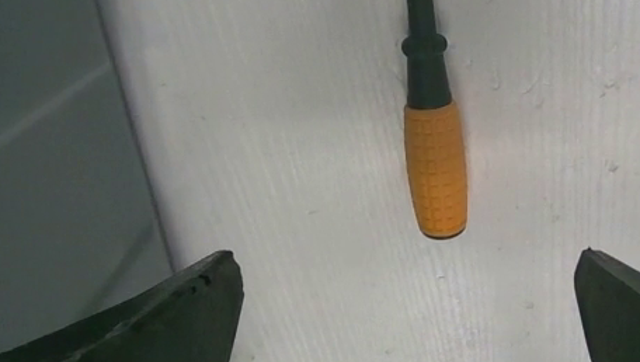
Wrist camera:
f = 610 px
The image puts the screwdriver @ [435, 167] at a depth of 21.8 cm.
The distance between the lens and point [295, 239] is 27.3 cm.
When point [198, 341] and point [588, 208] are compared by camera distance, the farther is point [588, 208].
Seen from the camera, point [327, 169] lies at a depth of 25.1 cm.
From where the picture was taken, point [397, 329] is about 29.1 cm away.
